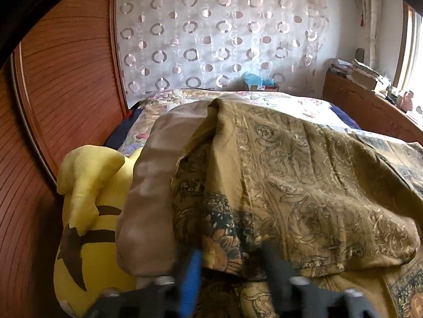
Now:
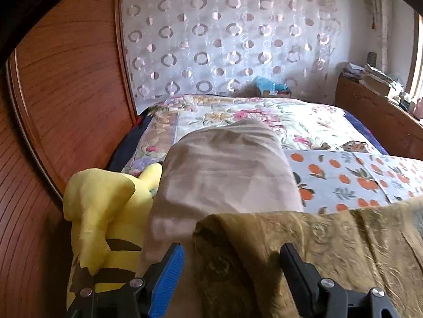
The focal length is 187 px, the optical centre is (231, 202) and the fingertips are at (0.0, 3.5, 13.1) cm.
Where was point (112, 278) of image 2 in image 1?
[98, 239]
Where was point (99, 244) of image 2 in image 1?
[88, 207]
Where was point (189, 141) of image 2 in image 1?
[173, 110]
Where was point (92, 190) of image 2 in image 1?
[85, 161]
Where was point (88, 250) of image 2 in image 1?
[77, 212]
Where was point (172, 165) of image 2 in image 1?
[158, 128]
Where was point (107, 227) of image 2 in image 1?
[97, 193]
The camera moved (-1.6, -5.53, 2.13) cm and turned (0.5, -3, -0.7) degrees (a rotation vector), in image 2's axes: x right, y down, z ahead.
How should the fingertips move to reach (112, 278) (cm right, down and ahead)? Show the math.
In image 1: (98, 239)
Lens distortion: too large to triangulate
Depth ≈ 20.9 cm
Right of the camera ≈ -16.9 cm
Down from the camera ≈ 10.7 cm
Offset = (right, down, depth) - fingertips = (-16.9, 10.7, 20.9) - (0.0, 3.5, 13.1) = (-16.9, 7.2, 7.8) cm
If I closed now, would that point be between the fingertips? no
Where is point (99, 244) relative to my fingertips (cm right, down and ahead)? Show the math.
In image 1: (88, 207)
Lens distortion: too large to triangulate
Depth ≈ 22.0 cm
Right of the camera ≈ -19.6 cm
Down from the camera ≈ 6.1 cm
Offset = (right, down, depth) - fingertips = (-19.6, 6.1, 22.0) - (0.0, 3.5, 13.1) = (-19.6, 2.6, 8.9) cm
If I closed now, would that point be between the fingertips? no
